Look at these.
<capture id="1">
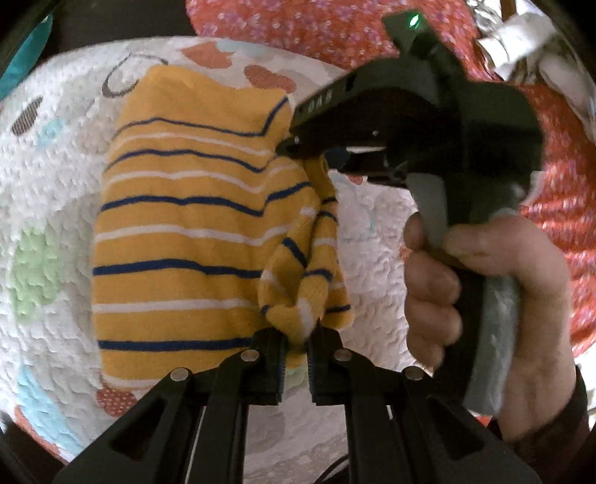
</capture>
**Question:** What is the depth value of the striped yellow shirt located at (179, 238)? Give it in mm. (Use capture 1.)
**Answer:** 127 mm

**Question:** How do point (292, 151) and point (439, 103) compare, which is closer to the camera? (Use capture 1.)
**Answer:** point (439, 103)

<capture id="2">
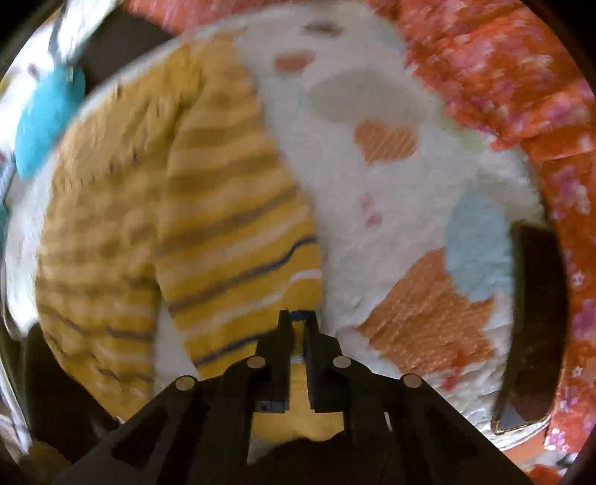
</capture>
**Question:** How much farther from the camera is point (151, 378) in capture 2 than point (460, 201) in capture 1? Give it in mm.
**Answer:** 83 mm

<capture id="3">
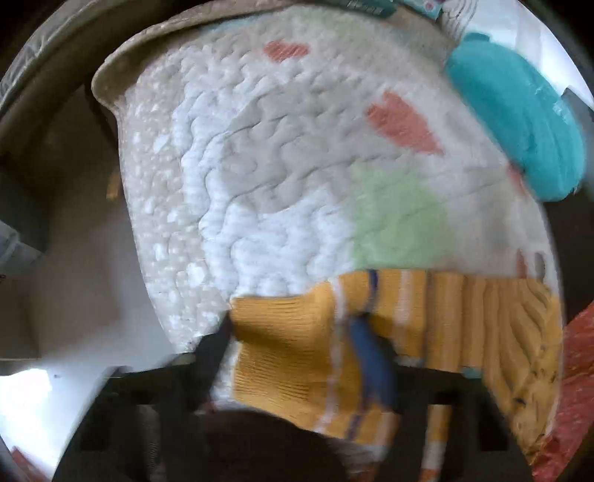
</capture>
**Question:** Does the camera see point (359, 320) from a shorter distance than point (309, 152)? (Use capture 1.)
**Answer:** no

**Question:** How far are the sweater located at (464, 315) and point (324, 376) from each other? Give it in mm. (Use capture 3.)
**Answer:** 75 mm

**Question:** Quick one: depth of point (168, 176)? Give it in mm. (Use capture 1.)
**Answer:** 135 mm

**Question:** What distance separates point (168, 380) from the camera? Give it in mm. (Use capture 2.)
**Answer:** 152 mm

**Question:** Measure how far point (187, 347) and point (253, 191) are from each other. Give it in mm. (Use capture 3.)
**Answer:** 95 mm

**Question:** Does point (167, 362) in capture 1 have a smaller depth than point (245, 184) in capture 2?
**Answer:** yes

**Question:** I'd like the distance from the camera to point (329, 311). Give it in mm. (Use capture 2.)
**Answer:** 144 mm

